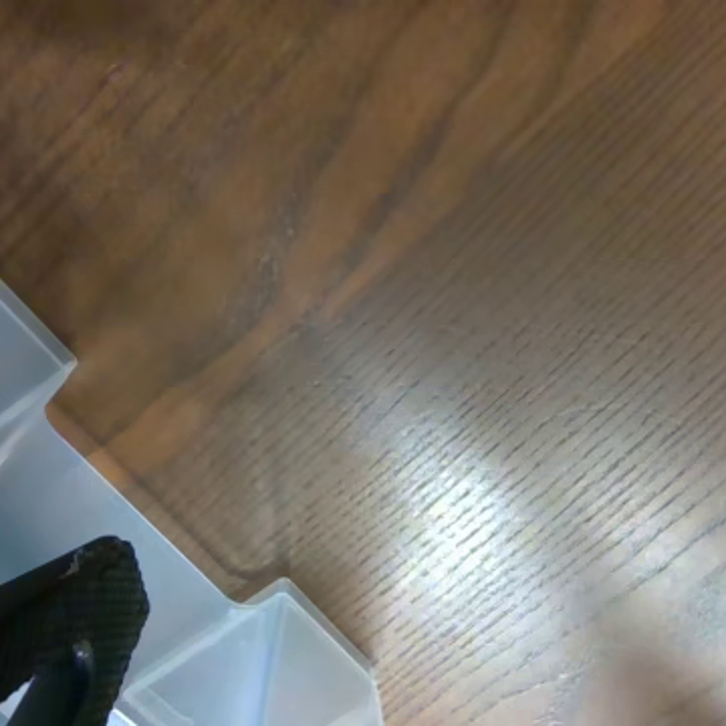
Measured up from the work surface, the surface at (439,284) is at 0 mm.
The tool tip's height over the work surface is 127 mm.
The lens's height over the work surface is 206 mm.
